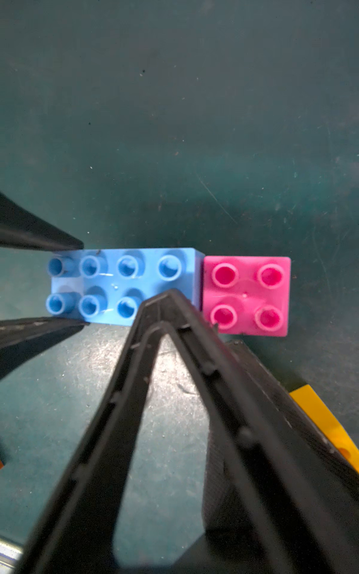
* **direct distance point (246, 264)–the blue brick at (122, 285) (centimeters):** 5
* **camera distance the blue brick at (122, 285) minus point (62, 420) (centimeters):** -7
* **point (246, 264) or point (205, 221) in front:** point (246, 264)
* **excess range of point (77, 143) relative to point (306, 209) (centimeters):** 2
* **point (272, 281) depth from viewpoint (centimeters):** 8
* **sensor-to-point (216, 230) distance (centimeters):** 13
